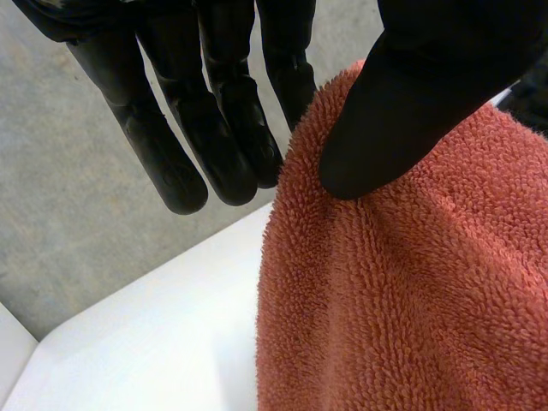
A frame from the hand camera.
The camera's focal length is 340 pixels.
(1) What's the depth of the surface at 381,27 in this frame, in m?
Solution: Approximately 0.743 m.
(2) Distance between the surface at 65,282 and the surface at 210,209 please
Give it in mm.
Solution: Approximately 310 mm.
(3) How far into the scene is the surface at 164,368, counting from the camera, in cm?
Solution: Approximately 40.4 cm.
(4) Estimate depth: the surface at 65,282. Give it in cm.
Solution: Approximately 64.4 cm.
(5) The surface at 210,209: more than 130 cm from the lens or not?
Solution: Nope.
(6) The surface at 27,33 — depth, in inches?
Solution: Approximately 21.4 in.
